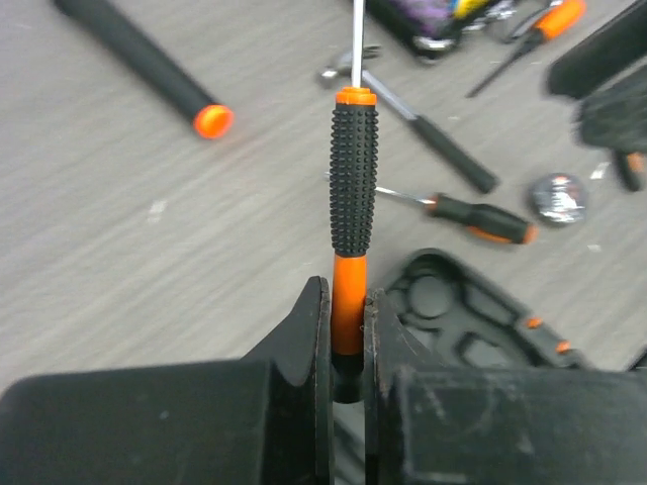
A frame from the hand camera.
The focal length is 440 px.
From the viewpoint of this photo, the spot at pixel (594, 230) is 41 cm away.
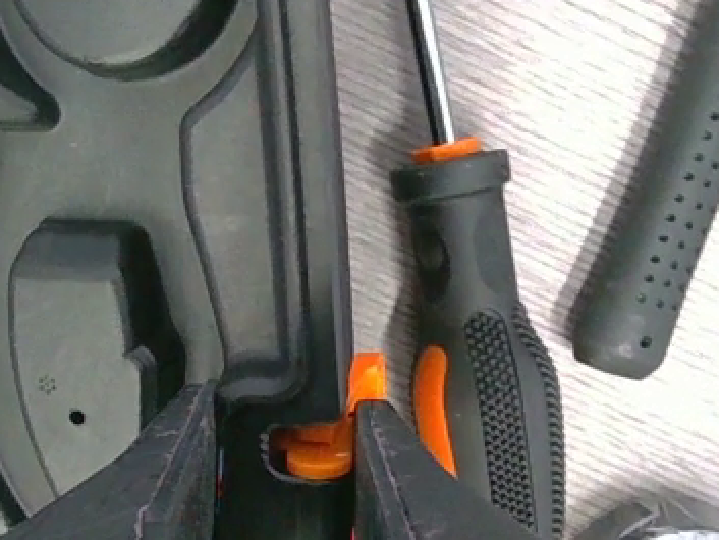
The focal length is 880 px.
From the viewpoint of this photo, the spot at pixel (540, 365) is 19 cm away.
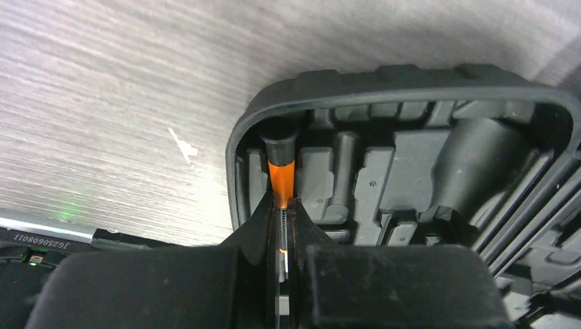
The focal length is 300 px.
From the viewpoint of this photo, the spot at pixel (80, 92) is 13 cm away.
